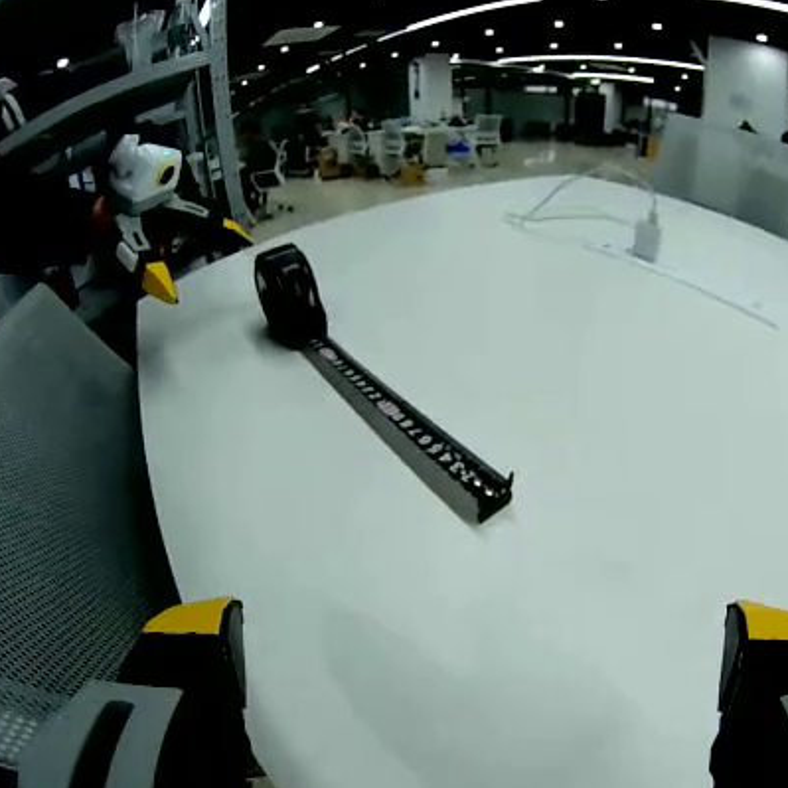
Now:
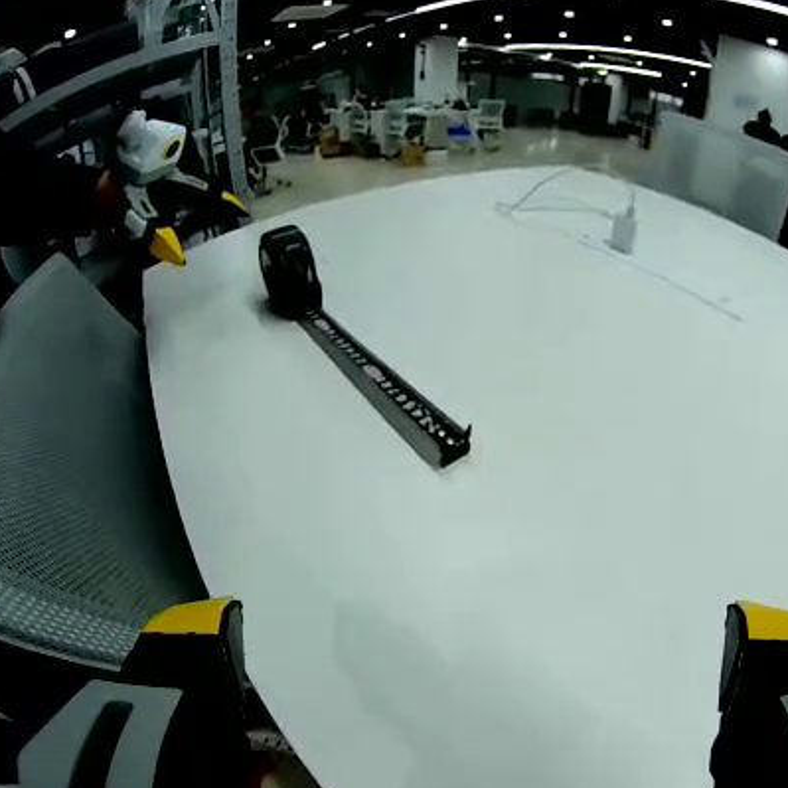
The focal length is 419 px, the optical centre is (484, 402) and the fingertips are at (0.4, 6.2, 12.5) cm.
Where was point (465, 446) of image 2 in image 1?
[506, 496]
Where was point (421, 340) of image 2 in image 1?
[440, 368]
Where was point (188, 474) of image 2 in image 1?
[180, 519]
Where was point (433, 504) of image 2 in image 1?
[466, 557]
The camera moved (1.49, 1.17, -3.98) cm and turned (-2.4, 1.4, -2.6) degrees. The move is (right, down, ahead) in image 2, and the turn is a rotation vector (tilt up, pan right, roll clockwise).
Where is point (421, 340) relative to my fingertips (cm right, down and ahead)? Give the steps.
Match in image 1: (440, 368)
Lens distortion: too large to triangulate
Depth by eye ≈ 35.0 cm
Right of the camera = (x - centre x) * depth / focal length = (421 - 484) * 35.0 / 419 = -5.3 cm
Down from the camera = (y - centre y) * depth / focal length = (340 - 402) * 35.0 / 419 = -5.2 cm
Offset = (right, down, depth) - fingertips = (-5.3, -5.2, 35.0) - (0.4, 6.2, 12.5) = (-5.7, -11.4, 22.5) cm
Would closing now pinch that exact spot? no
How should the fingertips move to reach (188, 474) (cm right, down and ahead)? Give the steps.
Match in image 1: (180, 519)
Lens distortion: too large to triangulate
Depth by eye ≈ 23.6 cm
Right of the camera ≈ -20.6 cm
Down from the camera ≈ 5.1 cm
Offset = (right, down, depth) - fingertips = (-20.6, 5.1, 23.6) - (0.4, 6.2, 12.5) = (-21.0, -1.1, 11.1) cm
Would closing now pinch that exact spot? no
